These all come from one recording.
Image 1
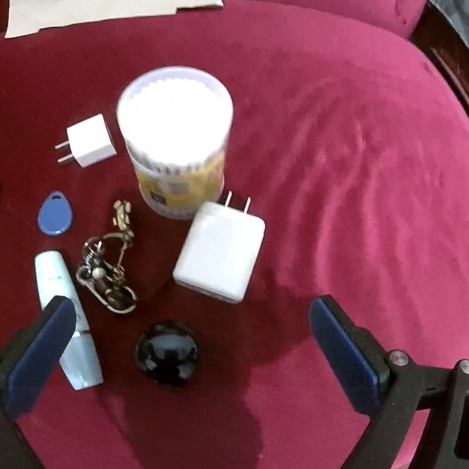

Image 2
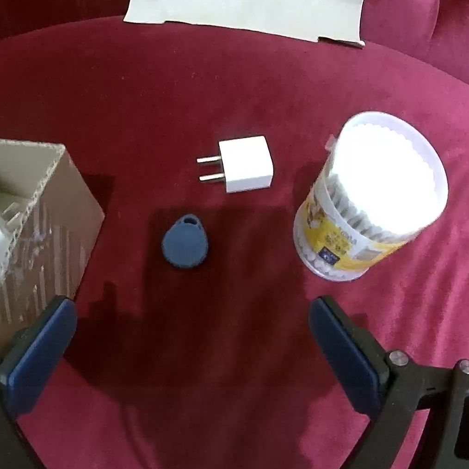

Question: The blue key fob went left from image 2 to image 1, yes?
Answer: Yes.

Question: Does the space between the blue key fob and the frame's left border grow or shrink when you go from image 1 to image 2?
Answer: Grow.

